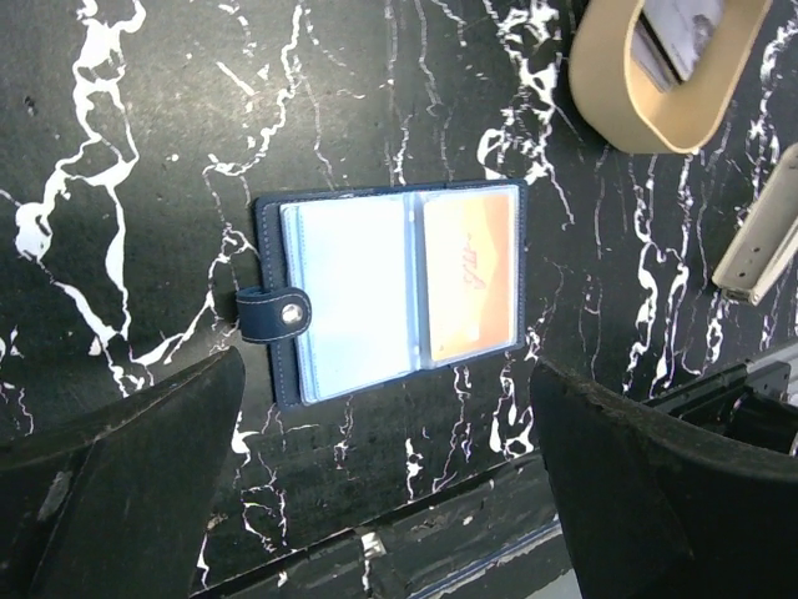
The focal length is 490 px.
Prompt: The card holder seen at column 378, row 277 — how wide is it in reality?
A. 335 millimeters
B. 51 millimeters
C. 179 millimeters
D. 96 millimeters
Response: D

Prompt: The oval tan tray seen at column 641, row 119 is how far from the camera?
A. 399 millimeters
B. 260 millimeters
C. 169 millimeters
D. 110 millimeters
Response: B

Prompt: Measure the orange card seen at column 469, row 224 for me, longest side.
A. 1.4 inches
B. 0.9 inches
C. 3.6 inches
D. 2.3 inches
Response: C

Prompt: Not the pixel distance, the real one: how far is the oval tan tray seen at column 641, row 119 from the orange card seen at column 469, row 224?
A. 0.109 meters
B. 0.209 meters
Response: A

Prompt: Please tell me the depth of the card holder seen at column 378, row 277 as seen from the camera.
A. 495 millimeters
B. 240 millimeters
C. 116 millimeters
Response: B

